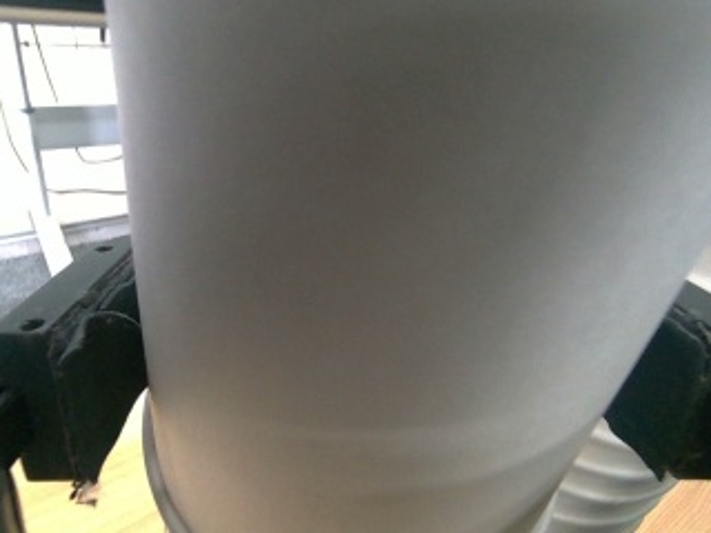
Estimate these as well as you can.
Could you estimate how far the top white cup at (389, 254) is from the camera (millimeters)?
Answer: About 45 mm.
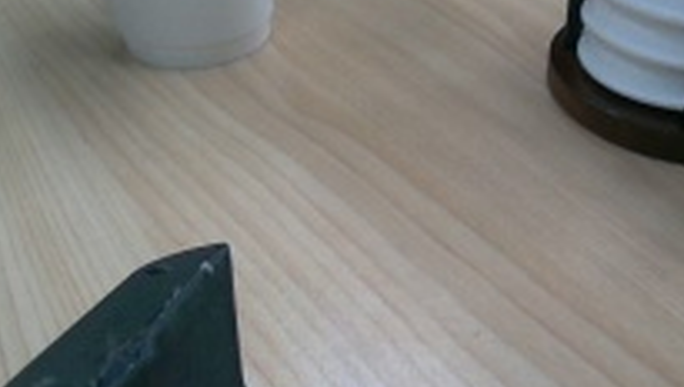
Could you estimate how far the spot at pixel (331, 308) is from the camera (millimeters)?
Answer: About 190 mm.
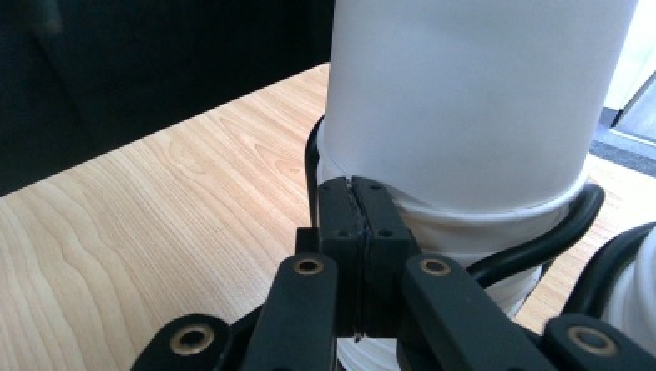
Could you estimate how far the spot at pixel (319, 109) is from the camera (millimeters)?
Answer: About 410 mm.
